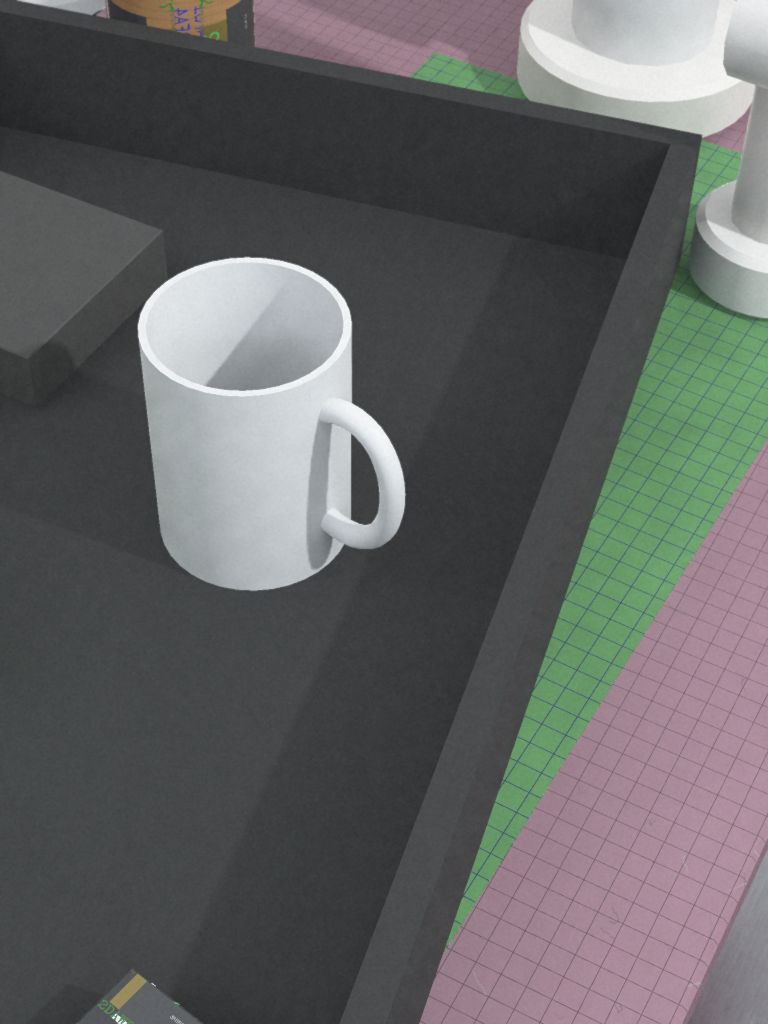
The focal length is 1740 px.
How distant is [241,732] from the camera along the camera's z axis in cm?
67.0

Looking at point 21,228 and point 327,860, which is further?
point 21,228

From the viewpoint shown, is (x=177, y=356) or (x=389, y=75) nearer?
(x=177, y=356)

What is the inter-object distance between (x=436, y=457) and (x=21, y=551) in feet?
0.610

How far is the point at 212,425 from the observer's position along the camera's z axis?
0.653 meters

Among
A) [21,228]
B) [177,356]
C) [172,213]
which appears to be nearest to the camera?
[177,356]

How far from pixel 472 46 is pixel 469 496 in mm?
371

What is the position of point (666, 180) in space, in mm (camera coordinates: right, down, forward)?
(130, -153, 800)

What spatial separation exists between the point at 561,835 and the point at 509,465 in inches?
7.50

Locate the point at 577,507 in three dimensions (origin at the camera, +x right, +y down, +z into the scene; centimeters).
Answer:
(7.6, -0.2, 68.4)

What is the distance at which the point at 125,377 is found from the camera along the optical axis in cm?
80.8

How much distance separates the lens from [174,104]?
898mm

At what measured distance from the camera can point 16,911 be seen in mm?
614

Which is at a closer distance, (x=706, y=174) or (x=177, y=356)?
(x=177, y=356)

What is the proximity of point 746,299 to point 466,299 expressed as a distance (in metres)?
0.135

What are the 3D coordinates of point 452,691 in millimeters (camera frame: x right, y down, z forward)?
(27, 71, 685)

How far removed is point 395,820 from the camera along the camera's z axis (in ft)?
2.110

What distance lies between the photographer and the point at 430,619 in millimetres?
710

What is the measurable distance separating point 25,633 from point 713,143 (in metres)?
0.482

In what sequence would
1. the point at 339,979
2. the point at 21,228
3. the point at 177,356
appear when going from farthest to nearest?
the point at 21,228 > the point at 177,356 > the point at 339,979

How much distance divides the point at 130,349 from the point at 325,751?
25.1cm

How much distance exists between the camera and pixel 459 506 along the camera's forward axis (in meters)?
0.755

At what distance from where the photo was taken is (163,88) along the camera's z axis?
0.893m
